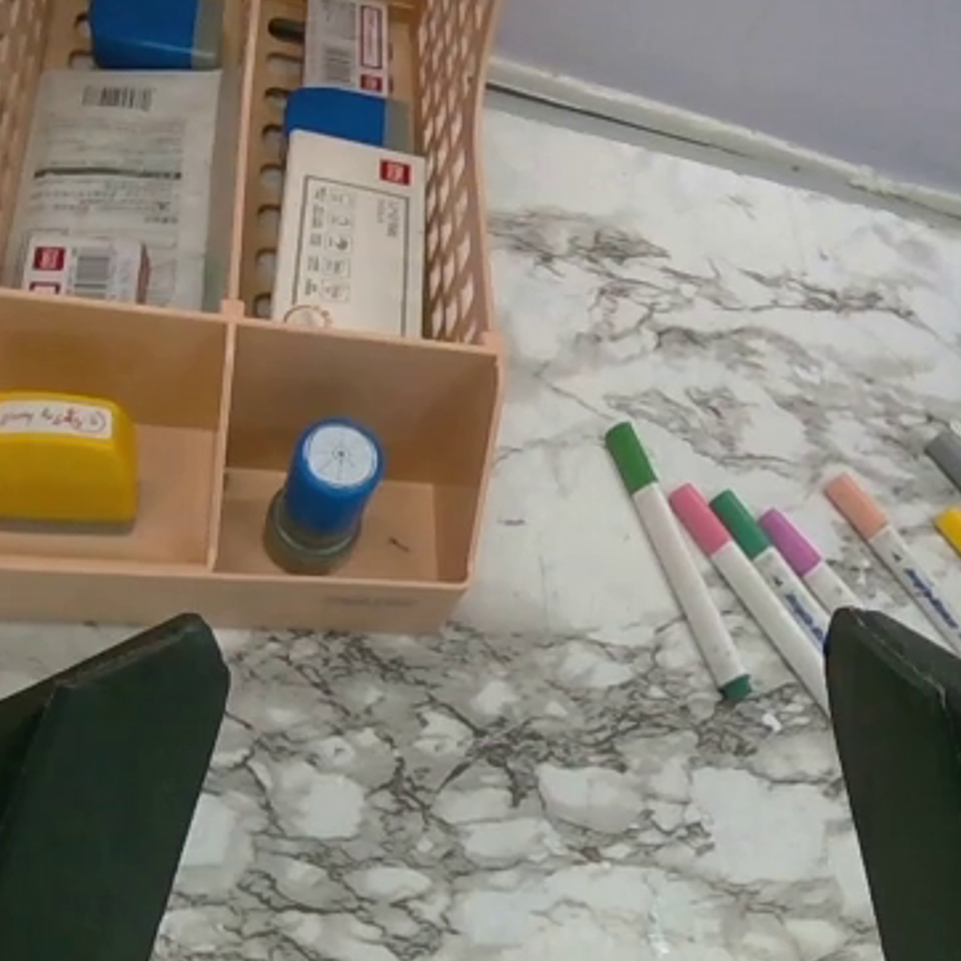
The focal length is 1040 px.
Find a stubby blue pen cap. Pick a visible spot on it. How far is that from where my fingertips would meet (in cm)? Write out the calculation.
Where the fingertips would meet: at (521, 634), depth ≈ 14.9 cm
Stubby blue pen cap: at (335, 463), depth ≈ 31.9 cm
Ahead = object depth - fingertip depth = 31.9 - 14.9 = 17.0 cm
Right of the fingertips ≈ -6.5 cm
Down from the fingertips ≈ -3.1 cm
Straight-line distance = √(ahead² + right² + down²) = √(17.0² + (-6.5)² + (-3.1)²) = 18.5 cm
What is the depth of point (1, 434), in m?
0.277
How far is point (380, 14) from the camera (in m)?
0.486
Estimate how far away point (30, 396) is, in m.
0.282
